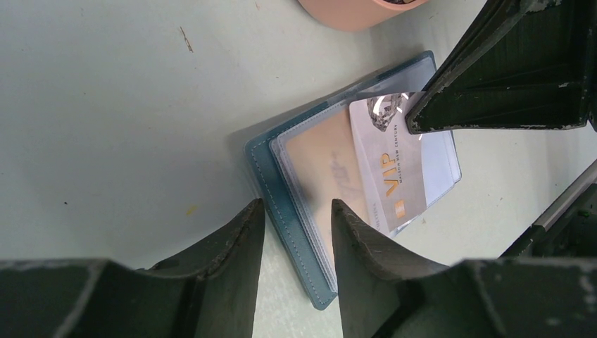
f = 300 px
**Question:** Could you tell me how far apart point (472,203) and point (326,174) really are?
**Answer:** approximately 170 millimetres

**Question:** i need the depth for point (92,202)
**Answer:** approximately 116 millimetres

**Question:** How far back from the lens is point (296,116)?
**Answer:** approximately 156 millimetres

